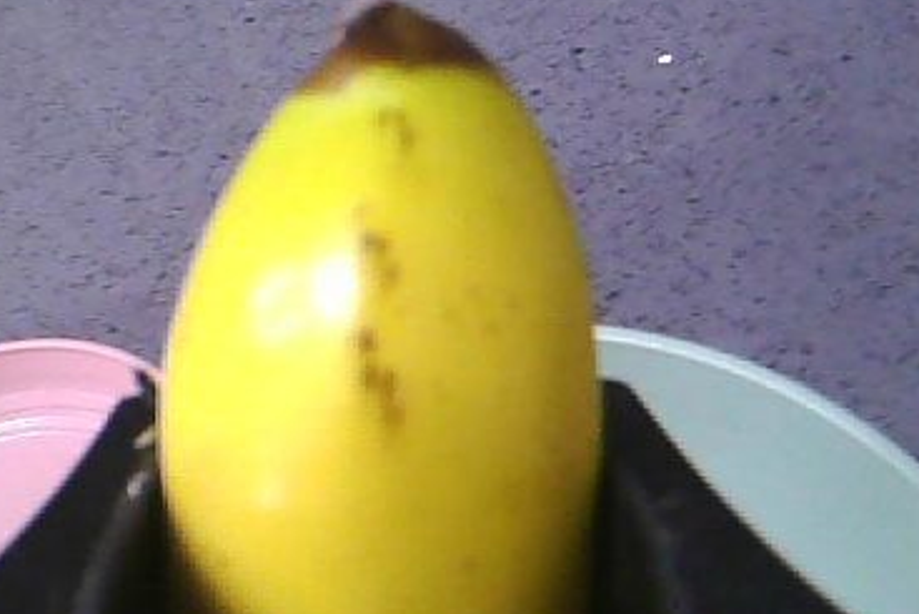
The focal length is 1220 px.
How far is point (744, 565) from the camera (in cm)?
8.0
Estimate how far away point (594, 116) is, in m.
0.44
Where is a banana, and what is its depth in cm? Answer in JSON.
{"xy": [379, 419], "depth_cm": 8.9}
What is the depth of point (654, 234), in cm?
39.4
